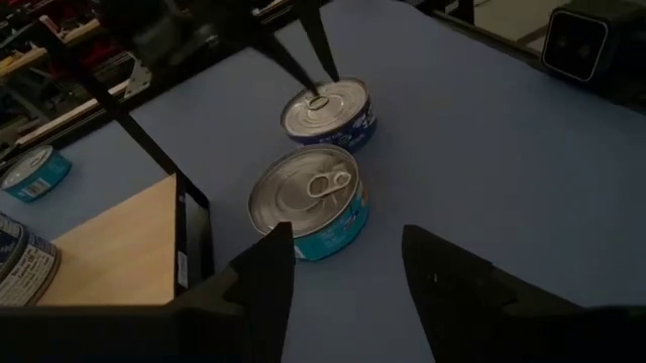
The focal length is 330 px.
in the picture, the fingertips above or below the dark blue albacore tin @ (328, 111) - Below
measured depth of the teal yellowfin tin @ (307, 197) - 23.5 cm
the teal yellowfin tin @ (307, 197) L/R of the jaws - Left
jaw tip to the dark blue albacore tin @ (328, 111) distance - 20.1 cm
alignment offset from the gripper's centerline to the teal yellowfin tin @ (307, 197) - 2.3 cm left, 3.3 cm down
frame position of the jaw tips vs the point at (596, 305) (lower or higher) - Higher
